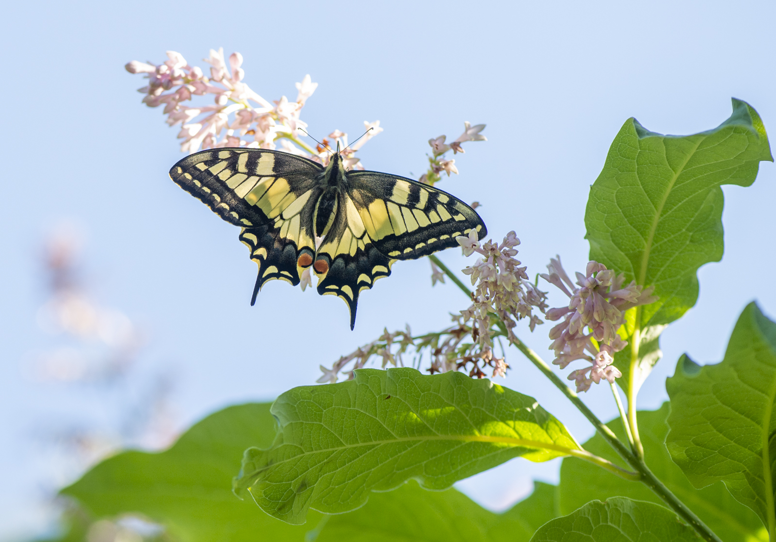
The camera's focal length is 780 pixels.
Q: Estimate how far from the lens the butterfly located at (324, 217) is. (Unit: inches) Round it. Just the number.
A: 8
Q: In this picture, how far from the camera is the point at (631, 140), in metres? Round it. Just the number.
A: 0.15
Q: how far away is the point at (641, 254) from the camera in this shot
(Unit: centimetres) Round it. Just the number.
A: 16
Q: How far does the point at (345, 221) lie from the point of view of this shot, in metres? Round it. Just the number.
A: 0.21
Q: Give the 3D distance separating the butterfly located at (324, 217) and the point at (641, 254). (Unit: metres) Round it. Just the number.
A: 0.09
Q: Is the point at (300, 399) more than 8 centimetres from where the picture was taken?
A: Yes
